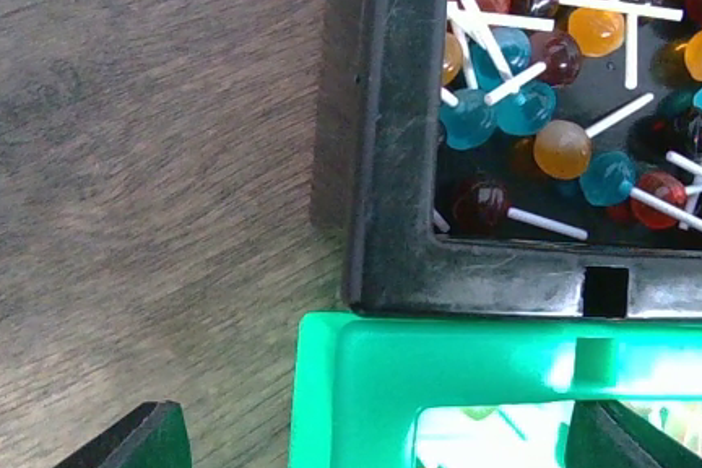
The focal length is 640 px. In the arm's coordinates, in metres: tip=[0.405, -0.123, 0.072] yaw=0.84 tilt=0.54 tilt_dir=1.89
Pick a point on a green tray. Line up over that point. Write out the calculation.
Green tray: at (371, 374)
Going straight down, the gripper lands at: (379, 437)
Error right in the image ≈ -0.004 m
Error up in the image ≈ 0.012 m
Image right, in the arm's axes = (cos(yaw), sin(yaw)) = (cos(0.84), sin(0.84)) = (0.667, 0.745)
Image up, in the arm's axes = (-sin(yaw), cos(yaw)) = (-0.745, 0.667)
Move = error right · image right + error up · image up = -0.004 · (0.667, 0.745) + 0.012 · (-0.745, 0.667) = (-0.012, 0.005) m
Goal = tip + move = (0.405, -0.123) + (-0.012, 0.005) = (0.393, -0.118) m
Distance to move = √((-0.012)² + 0.005²) = 0.013 m
Lined up before the move (within 0.02 m)? 0.013 < 0.02, so yes
